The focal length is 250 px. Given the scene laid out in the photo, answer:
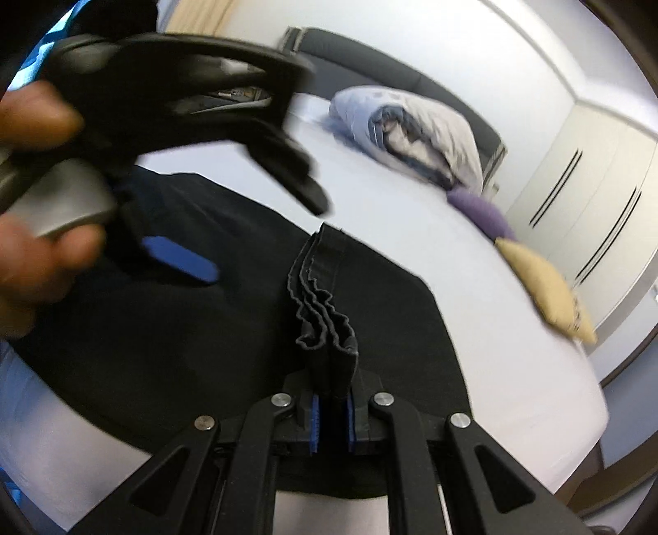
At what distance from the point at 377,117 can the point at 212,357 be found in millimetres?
962

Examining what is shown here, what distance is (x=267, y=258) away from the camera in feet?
0.704

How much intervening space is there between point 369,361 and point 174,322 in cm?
14.3

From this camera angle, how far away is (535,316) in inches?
22.41

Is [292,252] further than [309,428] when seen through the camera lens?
Yes

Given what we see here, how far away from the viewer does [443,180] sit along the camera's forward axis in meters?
1.138

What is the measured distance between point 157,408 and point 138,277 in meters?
0.089

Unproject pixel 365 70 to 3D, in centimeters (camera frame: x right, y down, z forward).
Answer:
(26.9, -162.7, 139.6)

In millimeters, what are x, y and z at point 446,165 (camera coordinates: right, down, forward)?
(570, -589, 1059)

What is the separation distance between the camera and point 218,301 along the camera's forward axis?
164 millimetres

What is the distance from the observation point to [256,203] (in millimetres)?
262

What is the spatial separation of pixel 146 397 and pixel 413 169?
118.8 centimetres

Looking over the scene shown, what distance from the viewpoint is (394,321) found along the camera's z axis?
23.9 cm

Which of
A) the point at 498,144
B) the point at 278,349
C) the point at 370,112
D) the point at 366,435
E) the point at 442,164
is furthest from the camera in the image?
the point at 498,144

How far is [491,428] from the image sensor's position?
0.205 m

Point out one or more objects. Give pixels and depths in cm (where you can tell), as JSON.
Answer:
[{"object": "pants", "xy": [325, 313]}, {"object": "yellow pillow", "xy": [547, 284], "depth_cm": 61.8}, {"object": "purple pillow", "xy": [481, 210], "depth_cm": 92.9}, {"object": "rolled duvet", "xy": [411, 132], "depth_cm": 88.6}]

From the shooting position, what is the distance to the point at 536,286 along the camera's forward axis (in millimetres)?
640

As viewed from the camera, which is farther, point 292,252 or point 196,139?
point 292,252
